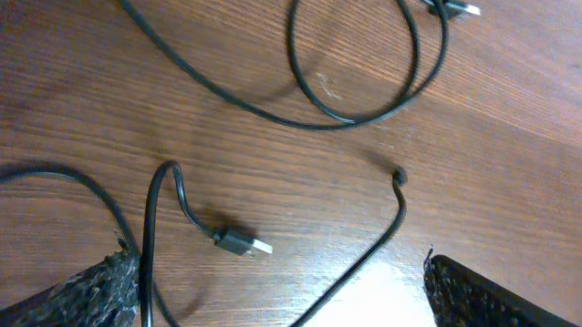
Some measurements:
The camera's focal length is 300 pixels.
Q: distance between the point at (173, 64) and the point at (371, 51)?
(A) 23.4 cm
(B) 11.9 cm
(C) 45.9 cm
(B)
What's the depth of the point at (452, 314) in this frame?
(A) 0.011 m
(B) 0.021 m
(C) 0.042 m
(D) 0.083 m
(D)
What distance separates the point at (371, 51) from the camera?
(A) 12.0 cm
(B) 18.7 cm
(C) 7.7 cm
(B)
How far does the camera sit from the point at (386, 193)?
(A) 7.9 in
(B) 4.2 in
(A)
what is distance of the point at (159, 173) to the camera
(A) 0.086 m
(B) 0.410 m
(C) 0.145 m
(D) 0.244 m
(C)
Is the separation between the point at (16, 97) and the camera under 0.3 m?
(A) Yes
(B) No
(A)
